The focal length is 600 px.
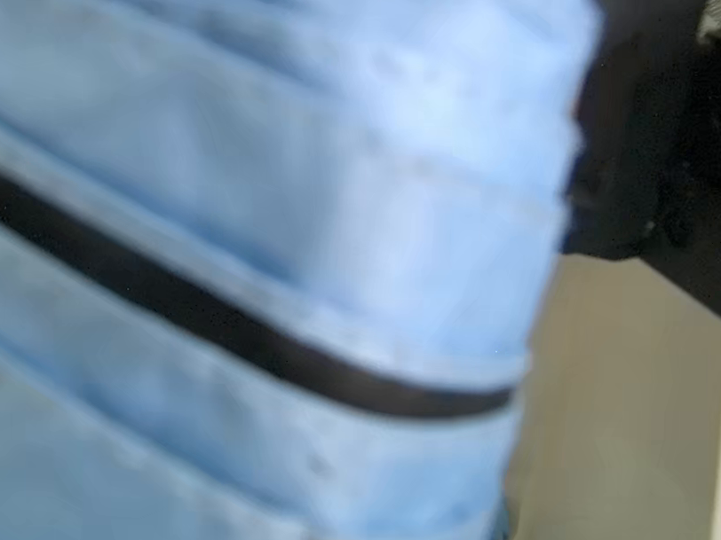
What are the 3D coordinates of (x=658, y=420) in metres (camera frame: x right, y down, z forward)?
(0.127, 0.061, 0.335)

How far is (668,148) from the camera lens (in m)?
0.146

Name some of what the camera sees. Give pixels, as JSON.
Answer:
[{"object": "fabric", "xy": [173, 228]}]

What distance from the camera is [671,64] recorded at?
0.438ft

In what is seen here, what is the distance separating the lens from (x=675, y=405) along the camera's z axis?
13.05 inches

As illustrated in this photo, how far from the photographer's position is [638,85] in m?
0.131

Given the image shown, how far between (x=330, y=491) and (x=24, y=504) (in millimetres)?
19

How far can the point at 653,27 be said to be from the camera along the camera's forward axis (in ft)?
0.412

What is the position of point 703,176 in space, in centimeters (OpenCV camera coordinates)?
(6.7, -2.0, 14.8)

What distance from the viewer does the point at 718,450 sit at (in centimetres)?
30.0

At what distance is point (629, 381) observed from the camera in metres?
0.365

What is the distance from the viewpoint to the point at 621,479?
33.0 cm
